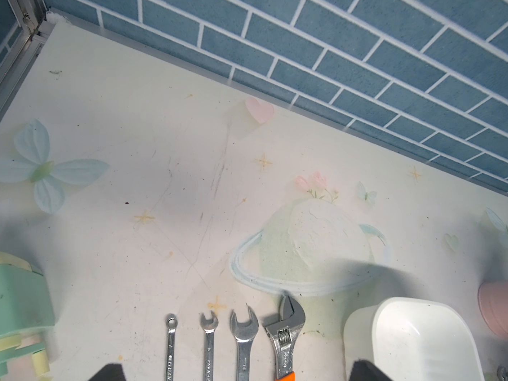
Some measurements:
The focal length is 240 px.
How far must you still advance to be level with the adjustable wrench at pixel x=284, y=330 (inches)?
5.9 in.
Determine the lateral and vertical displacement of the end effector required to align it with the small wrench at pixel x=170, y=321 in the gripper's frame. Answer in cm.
7.5 cm left, 12.7 cm down.
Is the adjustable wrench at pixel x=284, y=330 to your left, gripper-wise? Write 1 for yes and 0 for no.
0
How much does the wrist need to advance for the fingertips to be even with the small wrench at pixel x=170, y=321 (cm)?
13.9 cm.
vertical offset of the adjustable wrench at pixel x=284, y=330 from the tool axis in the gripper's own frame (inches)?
6.1 in down.
